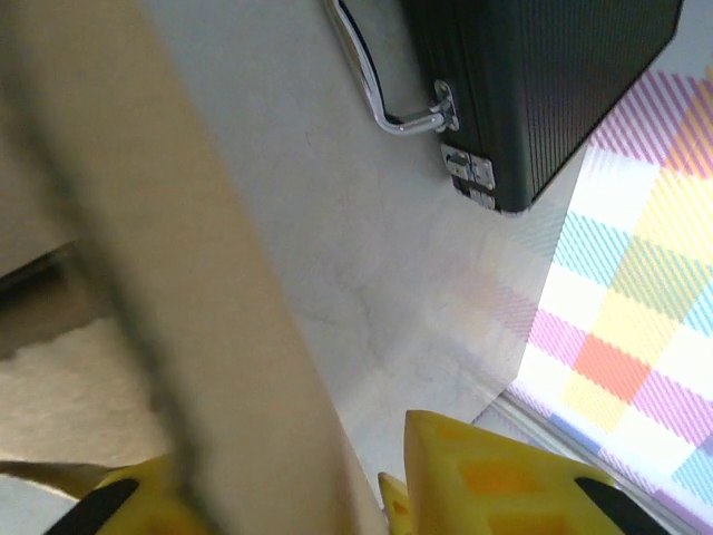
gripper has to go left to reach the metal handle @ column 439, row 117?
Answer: No.
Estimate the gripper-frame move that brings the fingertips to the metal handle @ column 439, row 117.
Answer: Right 0.051 meters, then up 0.040 meters, then forward 0.196 meters.
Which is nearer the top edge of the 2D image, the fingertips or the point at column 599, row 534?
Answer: The fingertips.
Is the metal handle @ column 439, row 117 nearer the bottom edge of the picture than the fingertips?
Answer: No.
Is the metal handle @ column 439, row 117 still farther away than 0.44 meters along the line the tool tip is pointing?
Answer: No.
